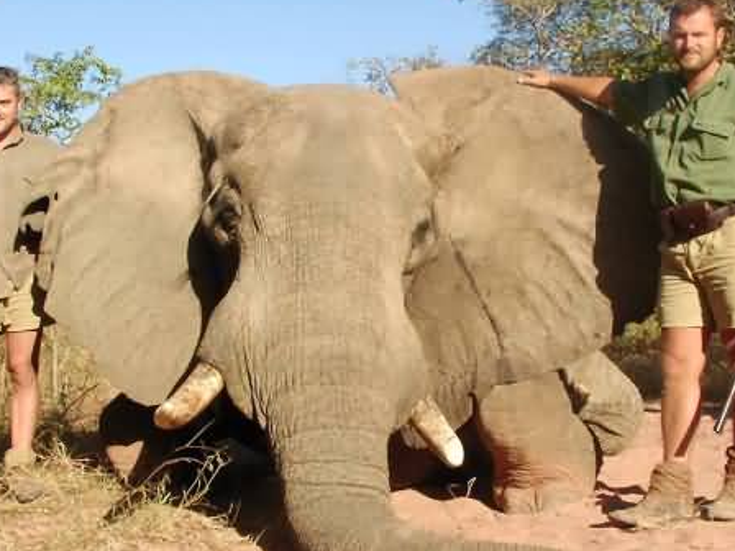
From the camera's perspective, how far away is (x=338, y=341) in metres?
4.73

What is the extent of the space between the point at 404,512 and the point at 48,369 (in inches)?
204

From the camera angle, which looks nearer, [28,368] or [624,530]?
[624,530]

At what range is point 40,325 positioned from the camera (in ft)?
21.0

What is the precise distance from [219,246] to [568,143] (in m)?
1.83

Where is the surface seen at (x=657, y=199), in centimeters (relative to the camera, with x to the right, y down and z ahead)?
(130, -34, 551)

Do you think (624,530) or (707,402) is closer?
(624,530)

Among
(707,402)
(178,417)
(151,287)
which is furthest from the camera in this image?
(707,402)

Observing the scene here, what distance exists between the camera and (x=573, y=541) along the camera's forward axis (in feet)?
17.0

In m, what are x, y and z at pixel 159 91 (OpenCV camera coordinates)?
(-1.06, -0.95, 6.28)

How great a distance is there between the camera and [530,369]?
18.9ft

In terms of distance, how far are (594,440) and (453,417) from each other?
1.60 meters

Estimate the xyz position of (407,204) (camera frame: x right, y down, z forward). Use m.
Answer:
(0.17, -0.31, 5.29)

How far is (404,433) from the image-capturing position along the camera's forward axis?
18.5ft

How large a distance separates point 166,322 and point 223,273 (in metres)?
0.36

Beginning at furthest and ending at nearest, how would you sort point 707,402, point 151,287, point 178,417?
point 707,402
point 151,287
point 178,417

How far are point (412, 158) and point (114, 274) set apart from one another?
62.1 inches

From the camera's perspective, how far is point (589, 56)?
1354cm

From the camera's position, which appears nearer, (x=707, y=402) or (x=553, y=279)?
(x=553, y=279)

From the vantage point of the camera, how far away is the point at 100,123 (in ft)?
20.5

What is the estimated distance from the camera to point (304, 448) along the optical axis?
15.2 ft

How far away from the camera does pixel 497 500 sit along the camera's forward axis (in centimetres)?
603

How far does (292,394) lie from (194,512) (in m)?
1.21
